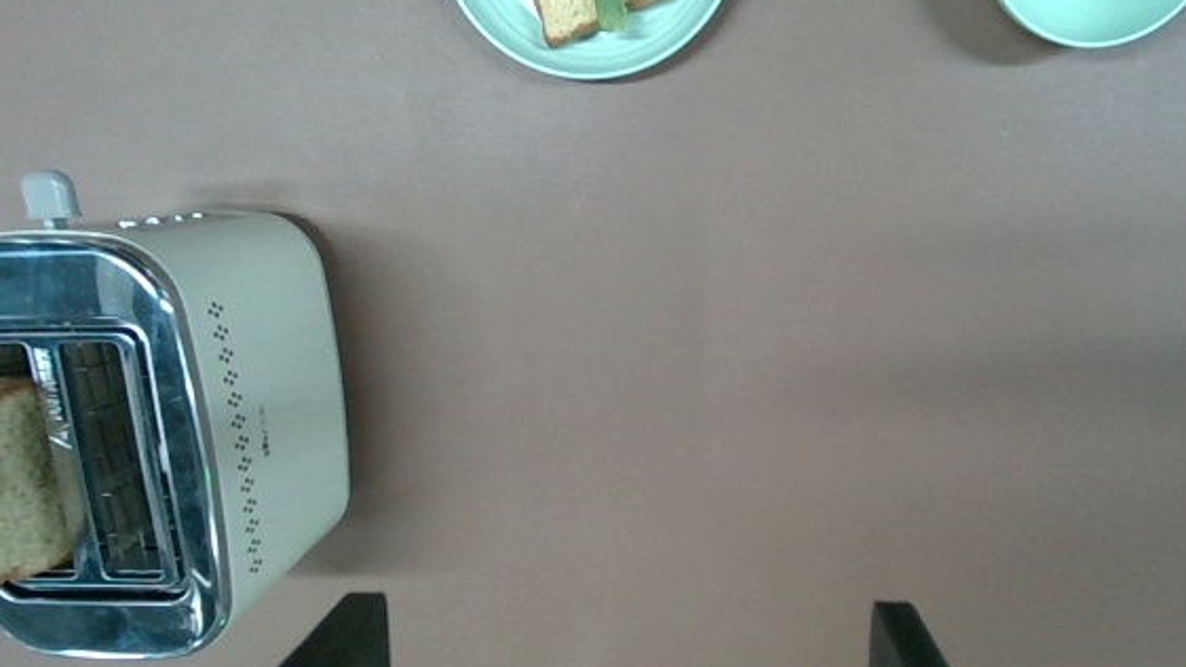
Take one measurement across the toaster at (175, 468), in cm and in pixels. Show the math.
Actual size ≈ 26.2 cm
Opposite edges: (175, 214), (175, 655)
Apparent size = 655 − 214 = 441 px
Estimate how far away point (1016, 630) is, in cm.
62.8
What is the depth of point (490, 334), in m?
0.602
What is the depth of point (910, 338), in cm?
58.3
